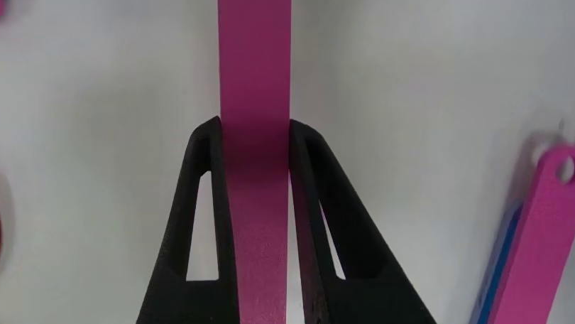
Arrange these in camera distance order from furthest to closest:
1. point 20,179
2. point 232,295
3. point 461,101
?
1. point 461,101
2. point 20,179
3. point 232,295

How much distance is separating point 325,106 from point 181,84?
5.1 centimetres

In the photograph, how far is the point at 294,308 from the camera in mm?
175

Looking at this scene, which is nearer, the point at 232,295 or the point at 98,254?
the point at 232,295

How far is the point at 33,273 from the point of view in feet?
0.506

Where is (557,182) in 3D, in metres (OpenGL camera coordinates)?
(0.093, -0.007, -0.174)

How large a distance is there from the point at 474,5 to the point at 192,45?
10.1cm

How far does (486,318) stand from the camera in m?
0.185

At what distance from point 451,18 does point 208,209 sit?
0.110 m

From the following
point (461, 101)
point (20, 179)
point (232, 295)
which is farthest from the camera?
point (461, 101)

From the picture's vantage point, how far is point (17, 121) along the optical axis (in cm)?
14.5

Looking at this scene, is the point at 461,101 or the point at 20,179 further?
the point at 461,101

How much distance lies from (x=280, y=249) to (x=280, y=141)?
31 millimetres

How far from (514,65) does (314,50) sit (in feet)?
0.241

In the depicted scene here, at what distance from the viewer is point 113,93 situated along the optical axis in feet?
0.494

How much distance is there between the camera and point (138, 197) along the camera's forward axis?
157 mm

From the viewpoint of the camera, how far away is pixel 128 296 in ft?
0.532

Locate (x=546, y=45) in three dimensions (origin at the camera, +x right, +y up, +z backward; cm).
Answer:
(9.2, 4.2, -17.8)

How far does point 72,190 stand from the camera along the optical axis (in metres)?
0.152

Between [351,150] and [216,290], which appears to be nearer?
[216,290]

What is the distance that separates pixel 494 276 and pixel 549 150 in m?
0.050

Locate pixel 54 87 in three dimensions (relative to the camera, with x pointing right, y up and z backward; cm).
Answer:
(-8.0, 2.6, -14.6)

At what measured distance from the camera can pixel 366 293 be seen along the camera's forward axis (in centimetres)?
8.0
